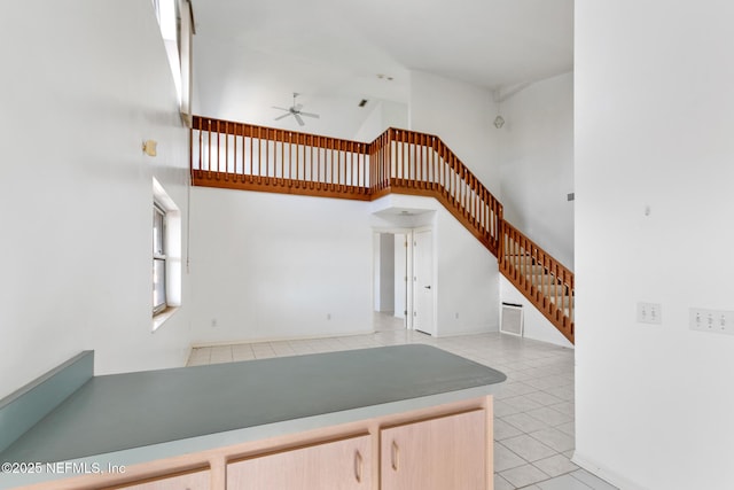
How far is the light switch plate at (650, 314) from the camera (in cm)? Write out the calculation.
Endpoints: (637, 313), (661, 313)
Real span ≈ 13.8 cm
Span in pixels = 661 − 637 = 24 px
Focal length ≈ 330 px
Depth = focal length × real span / span in pixels = 330 × 13.8 / 24 = 189.8 cm
